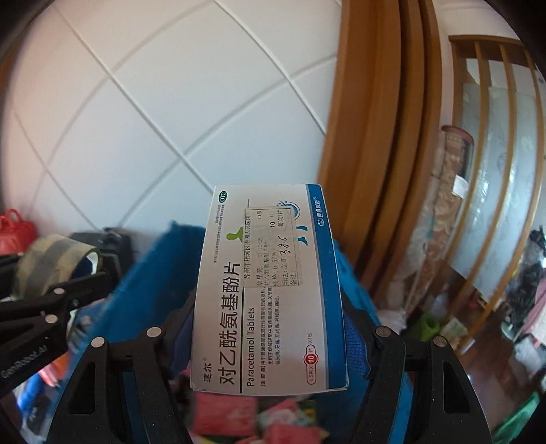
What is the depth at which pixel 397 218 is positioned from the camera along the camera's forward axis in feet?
2.269

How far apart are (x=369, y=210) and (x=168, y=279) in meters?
0.626

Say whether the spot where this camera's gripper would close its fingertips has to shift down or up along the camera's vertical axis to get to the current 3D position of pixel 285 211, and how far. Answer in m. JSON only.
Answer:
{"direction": "up", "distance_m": 0.051}

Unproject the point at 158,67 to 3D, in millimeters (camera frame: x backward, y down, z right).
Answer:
(-421, -502, -335)

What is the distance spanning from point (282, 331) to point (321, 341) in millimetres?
21

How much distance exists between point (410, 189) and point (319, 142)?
0.400 meters

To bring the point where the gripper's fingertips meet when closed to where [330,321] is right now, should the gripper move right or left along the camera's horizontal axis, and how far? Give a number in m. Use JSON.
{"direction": "right", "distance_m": 0.030}

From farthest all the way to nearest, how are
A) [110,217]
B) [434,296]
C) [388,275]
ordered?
[434,296]
[388,275]
[110,217]

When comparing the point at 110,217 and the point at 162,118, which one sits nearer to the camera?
the point at 162,118

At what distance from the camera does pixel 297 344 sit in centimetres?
9.3

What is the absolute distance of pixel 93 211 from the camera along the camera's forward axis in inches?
21.68

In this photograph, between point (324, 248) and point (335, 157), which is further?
point (335, 157)

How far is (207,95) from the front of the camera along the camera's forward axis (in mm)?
510

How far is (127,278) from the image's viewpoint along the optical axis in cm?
26.5

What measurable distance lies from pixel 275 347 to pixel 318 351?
0.070ft

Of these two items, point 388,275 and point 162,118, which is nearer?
point 162,118

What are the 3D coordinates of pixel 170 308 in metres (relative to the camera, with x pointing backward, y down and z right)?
(-0.398, 0.162, -0.214)

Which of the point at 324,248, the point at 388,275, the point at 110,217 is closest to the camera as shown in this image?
the point at 324,248

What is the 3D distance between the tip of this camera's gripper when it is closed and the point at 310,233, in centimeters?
4.4

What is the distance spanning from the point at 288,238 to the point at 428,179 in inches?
33.73

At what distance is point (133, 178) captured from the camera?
557 millimetres

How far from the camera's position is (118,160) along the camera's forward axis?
1.690 ft

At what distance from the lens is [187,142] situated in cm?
56.0

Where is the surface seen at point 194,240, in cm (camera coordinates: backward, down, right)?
(-48.9, 1.8, -18.2)

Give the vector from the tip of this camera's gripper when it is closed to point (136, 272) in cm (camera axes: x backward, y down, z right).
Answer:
(-15.0, 2.5, -21.0)

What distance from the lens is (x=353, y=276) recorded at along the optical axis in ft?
1.207

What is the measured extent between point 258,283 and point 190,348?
0.166 feet
